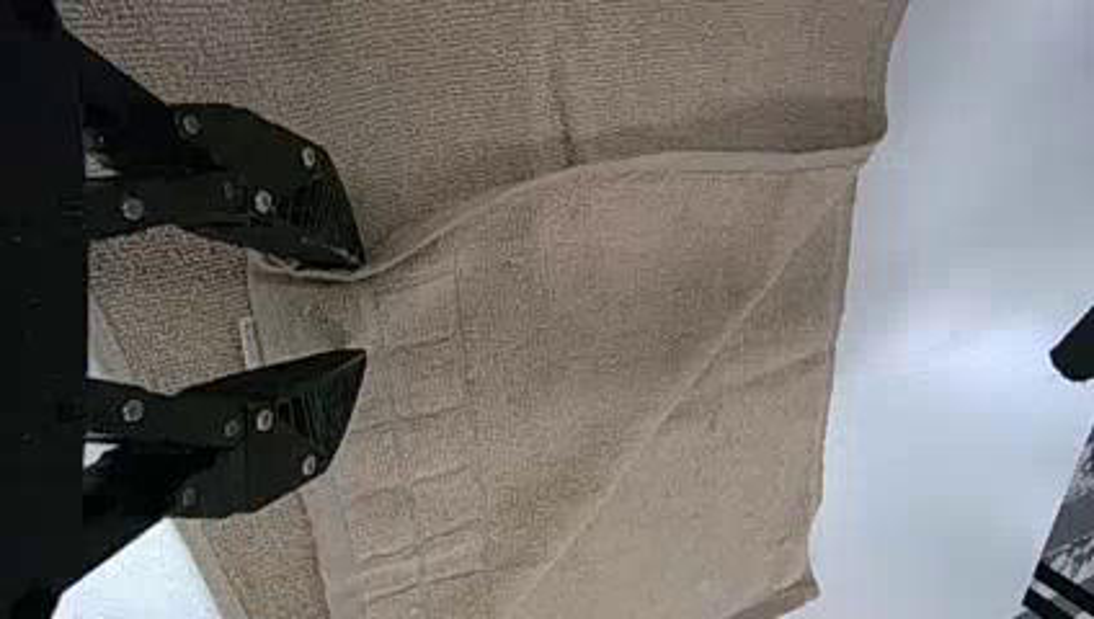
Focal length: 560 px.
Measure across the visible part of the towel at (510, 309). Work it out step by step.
Real span ~ 33.7 cm
Opposite edges: (101, 309), (839, 309)
Span in the image = 839 - 101 = 738 px
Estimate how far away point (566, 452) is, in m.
0.271
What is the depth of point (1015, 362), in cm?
41.8
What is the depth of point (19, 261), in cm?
9.8
